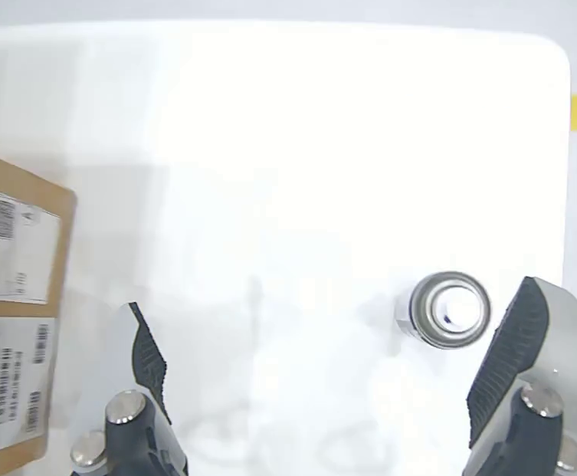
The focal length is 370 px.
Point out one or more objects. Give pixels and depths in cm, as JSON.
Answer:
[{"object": "short metal cylinder", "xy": [447, 310], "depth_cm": 17.0}]

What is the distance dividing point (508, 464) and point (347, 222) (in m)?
0.25

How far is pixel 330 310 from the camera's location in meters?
0.29

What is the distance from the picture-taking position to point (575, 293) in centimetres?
70.0

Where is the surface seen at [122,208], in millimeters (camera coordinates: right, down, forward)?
(-144, -21, 341)

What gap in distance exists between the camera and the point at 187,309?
315 millimetres

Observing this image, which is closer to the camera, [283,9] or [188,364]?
[188,364]

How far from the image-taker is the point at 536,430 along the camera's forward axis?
63 millimetres

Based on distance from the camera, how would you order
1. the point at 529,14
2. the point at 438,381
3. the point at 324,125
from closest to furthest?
1. the point at 438,381
2. the point at 324,125
3. the point at 529,14

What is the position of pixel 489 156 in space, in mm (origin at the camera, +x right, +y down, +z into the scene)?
(160, -64, 288)

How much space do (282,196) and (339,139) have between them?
0.07m

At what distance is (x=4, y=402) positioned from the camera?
0.28 metres

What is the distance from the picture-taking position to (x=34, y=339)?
12.16 inches

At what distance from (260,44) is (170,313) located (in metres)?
0.25

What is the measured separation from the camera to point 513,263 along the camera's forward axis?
269 millimetres

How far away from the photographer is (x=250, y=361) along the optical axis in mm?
297

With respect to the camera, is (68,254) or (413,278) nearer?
(413,278)

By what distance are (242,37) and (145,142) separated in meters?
0.13
